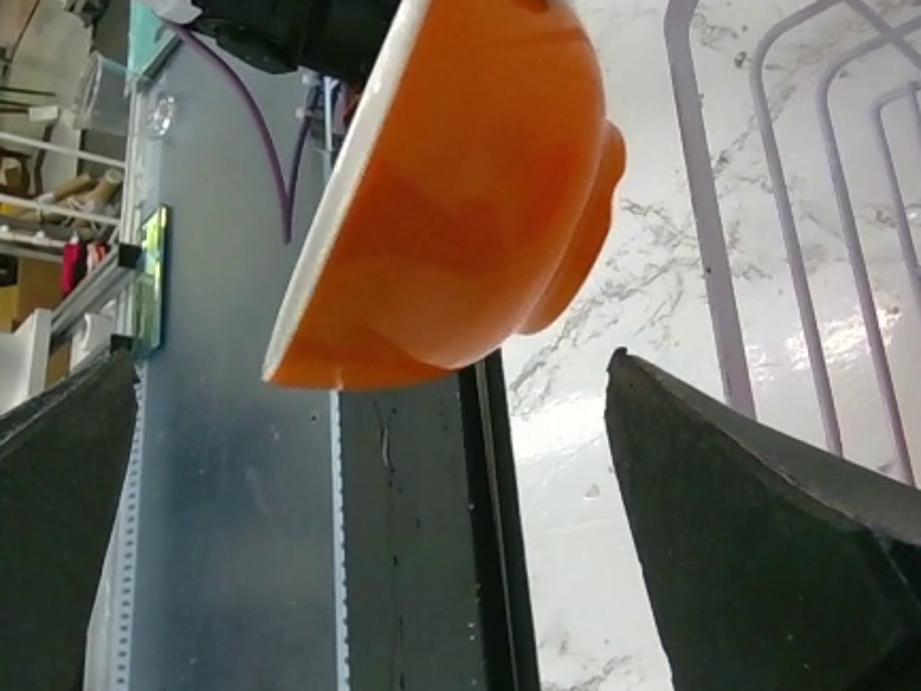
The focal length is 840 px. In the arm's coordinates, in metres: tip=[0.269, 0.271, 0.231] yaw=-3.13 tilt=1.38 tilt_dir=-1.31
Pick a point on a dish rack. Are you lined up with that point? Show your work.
Dish rack: pixel (896, 90)
Going straight down, the gripper lands at: (896, 474)
Offset right in the picture ≈ 0.040 m
Offset up in the picture ≈ 0.117 m
Picture right, in the arm's axes = (cos(yaw), sin(yaw)) = (cos(-3.13), sin(-3.13)) = (-1.000, -0.012)
Picture up, in the arm's axes = (-sin(yaw), cos(yaw)) = (0.012, -1.000)
Move = offset right × picture right + offset up × picture up = 0.040 × (-1.000, -0.012) + 0.117 × (0.012, -1.000) = (-0.039, -0.117) m
Goal = tip + move = (0.269, 0.271) + (-0.039, -0.117) = (0.230, 0.154) m
Length of the move = √((-0.039)² + (-0.117)²) = 0.123 m
Lined up (within 0.02 m)? 0.123 ≥ 0.02, so no
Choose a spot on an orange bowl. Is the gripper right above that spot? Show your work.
Orange bowl: pixel (441, 234)
Going straight down, the gripper lands at: (896, 474)
Offset right in the picture ≈ 0.017 m (as if seen from straight overhead; perspective puts the point's pixel left of the landing spot)
Offset up in the picture ≈ 0.023 m
Picture right, in the arm's axes = (cos(yaw), sin(yaw)) = (cos(-3.13), sin(-3.13)) = (-1.000, -0.012)
Picture up, in the arm's axes = (-sin(yaw), cos(yaw)) = (0.012, -1.000)
Move = offset right × picture right + offset up × picture up = 0.017 × (-1.000, -0.012) + 0.023 × (0.012, -1.000) = (-0.017, -0.023) m
Goal = tip + move = (0.269, 0.271) + (-0.017, -0.023) = (0.252, 0.248) m
Length of the move = √((-0.017)² + (-0.023)²) = 0.029 m
Lined up (within 0.02 m)? 0.029 ≥ 0.02, so no
